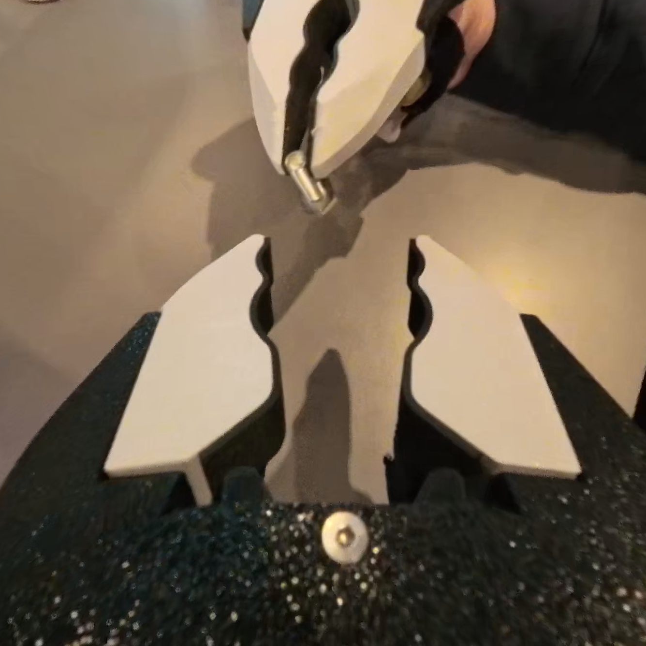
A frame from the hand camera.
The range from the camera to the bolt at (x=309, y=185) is twelve centimetres.
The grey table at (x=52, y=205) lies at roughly twenty-five centimetres from the camera.
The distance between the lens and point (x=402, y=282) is twenty-three centimetres.
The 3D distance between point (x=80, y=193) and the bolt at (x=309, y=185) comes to twenty-one centimetres.
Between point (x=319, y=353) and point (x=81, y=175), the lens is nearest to point (x=319, y=353).
